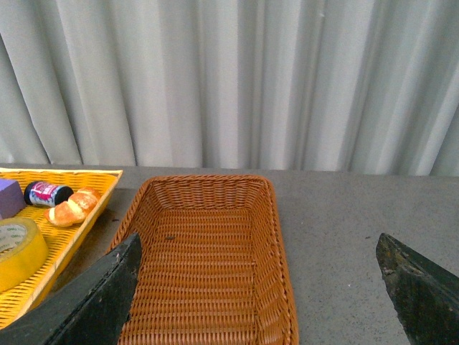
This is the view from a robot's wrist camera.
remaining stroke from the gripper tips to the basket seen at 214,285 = 19.6 centimetres
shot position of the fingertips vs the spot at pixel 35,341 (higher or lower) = Higher
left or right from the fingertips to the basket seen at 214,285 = Left
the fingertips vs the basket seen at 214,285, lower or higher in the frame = Higher
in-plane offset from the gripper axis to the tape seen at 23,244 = 31.0 centimetres to the left, 22.4 centimetres down
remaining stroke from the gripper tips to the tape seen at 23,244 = 23.0 centimetres
